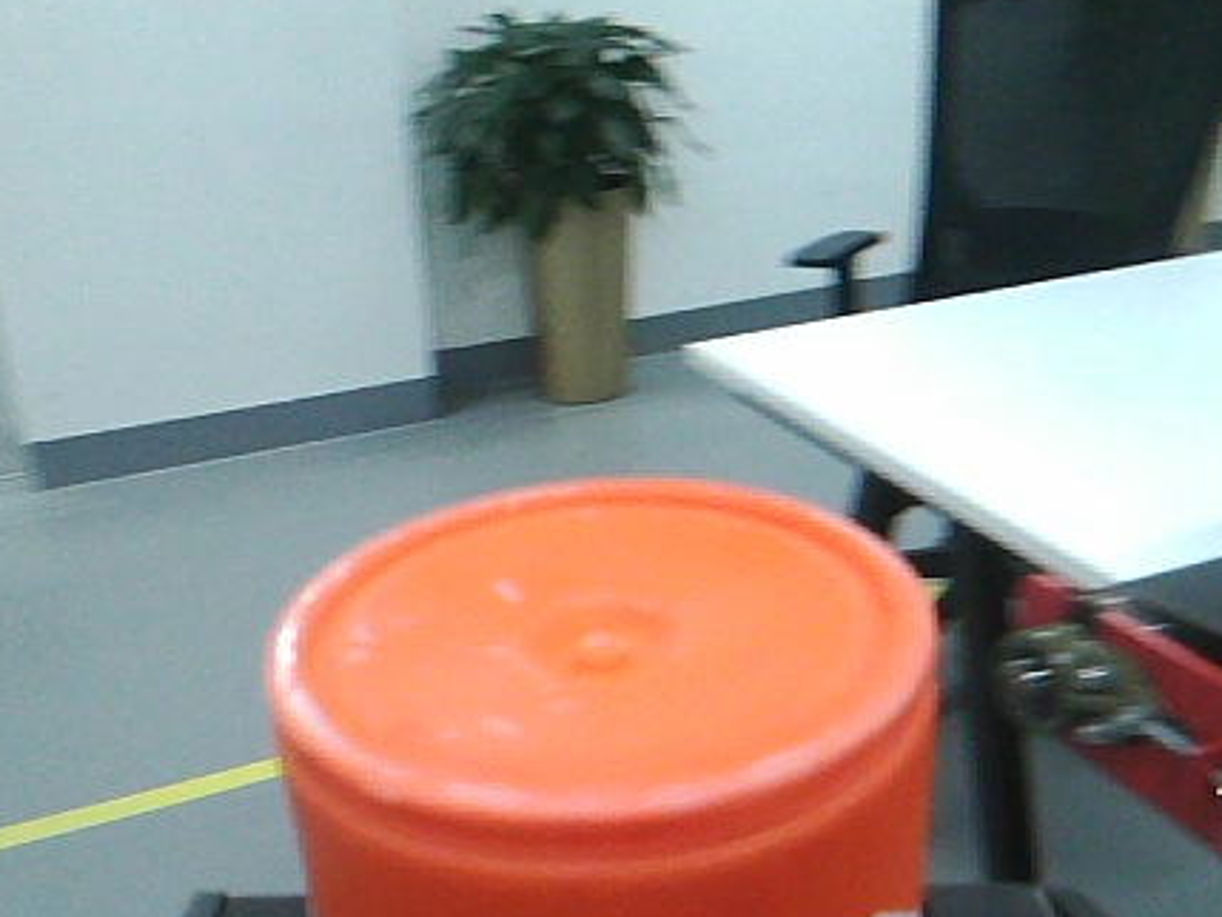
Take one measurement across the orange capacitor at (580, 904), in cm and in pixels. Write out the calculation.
Physical size ~ 3.8 cm
Edge pixels: (311, 904), (921, 904)
Apparent size = 921 - 311 = 610 px
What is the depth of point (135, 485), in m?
3.668
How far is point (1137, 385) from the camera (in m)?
1.193
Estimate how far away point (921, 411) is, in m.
1.221
